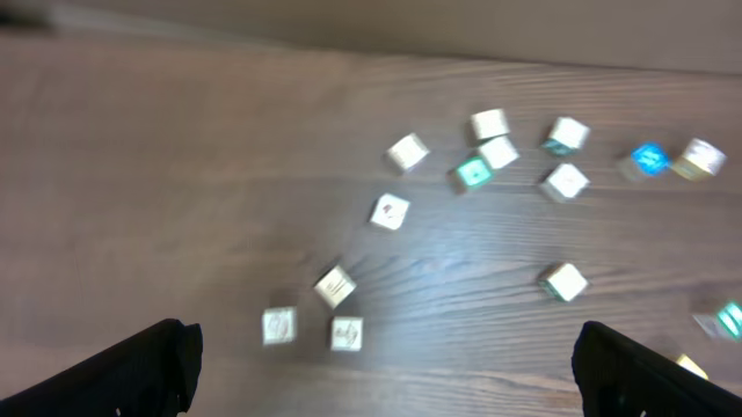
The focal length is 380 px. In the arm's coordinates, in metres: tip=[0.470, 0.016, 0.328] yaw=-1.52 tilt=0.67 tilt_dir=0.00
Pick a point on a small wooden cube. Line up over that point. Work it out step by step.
Small wooden cube: at (346, 341)
Spot straight below the gripper: (359, 303)
Offset right in the image ≈ -0.013 m
Offset up in the image ≈ -0.036 m
Image right, in the arm's axes = (cos(yaw), sin(yaw)) = (cos(-1.52), sin(-1.52)) = (0.051, -0.999)
Image up, in the arm's axes = (-sin(yaw), cos(yaw)) = (0.999, 0.051)
Move = offset right · image right + offset up · image up = -0.013 · (0.051, -0.999) + (-0.036) · (0.999, 0.051) = (-0.037, 0.011) m
Target = tip + move = (0.470, 0.016) + (-0.037, 0.011) = (0.433, 0.027) m
Length of the move = √((-0.037)² + 0.011²) = 0.039 m
Lined up already (within 0.02 m)? 0.039 ≥ 0.02, so no
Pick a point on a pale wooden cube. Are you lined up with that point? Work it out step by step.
Pale wooden cube: at (279, 317)
Spot straight below the gripper: (359, 303)
Offset right in the image ≈ -0.081 m
Offset up in the image ≈ -0.015 m
Image right, in the arm's axes = (cos(yaw), sin(yaw)) = (cos(-1.52), sin(-1.52)) = (0.051, -0.999)
Image up, in the arm's axes = (-sin(yaw), cos(yaw)) = (0.999, 0.051)
Move = offset right · image right + offset up · image up = -0.081 · (0.051, -0.999) + (-0.015) · (0.999, 0.051) = (-0.019, 0.080) m
Target = tip + move = (0.470, 0.016) + (-0.019, 0.080) = (0.451, 0.096) m
Length of the move = √((-0.019)² + 0.080²) = 0.082 m
Lined up (within 0.02 m)? 0.082 ≥ 0.02, so no
